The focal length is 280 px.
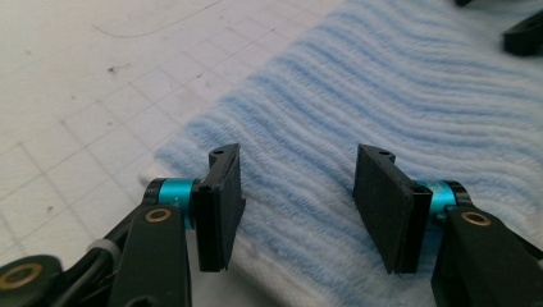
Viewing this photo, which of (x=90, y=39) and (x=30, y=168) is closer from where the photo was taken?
(x=30, y=168)

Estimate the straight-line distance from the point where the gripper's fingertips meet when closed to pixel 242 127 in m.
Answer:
0.034

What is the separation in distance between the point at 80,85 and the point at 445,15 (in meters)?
0.244

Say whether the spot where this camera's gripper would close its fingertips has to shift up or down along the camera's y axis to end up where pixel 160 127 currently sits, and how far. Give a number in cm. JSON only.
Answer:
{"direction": "up", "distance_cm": 2.1}

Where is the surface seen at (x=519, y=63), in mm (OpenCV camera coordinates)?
(149, -55, 166)

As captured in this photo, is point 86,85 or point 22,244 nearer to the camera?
point 22,244

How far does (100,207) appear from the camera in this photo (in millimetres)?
116

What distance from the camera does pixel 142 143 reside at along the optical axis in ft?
0.447

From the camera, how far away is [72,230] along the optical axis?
0.360 ft

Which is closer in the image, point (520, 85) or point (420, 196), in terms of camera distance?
point (420, 196)

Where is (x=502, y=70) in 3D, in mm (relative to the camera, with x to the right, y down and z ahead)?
(138, -49, 165)

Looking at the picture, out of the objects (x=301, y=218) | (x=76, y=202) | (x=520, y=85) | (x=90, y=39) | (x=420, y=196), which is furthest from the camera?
(x=90, y=39)

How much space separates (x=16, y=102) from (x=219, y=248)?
0.152 metres

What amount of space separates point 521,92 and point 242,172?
16.2 cm

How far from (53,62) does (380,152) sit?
7.66 inches

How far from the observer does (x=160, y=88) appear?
15.9 cm

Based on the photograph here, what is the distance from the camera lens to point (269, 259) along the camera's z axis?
0.088m

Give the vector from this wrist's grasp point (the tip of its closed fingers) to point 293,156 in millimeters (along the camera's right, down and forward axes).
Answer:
(0, -6, 4)

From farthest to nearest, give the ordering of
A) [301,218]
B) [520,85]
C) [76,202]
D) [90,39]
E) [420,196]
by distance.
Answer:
1. [90,39]
2. [520,85]
3. [76,202]
4. [301,218]
5. [420,196]

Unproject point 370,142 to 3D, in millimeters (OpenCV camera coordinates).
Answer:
(46, -5, 129)

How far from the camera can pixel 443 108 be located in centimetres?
15.5

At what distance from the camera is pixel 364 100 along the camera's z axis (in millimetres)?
154

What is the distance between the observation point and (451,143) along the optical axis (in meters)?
0.140

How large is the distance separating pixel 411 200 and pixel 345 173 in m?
0.043

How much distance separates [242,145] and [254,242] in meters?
0.044

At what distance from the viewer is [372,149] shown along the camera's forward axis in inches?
3.82

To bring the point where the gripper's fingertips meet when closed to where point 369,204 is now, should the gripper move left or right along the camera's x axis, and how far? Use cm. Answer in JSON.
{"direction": "right", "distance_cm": 2.2}
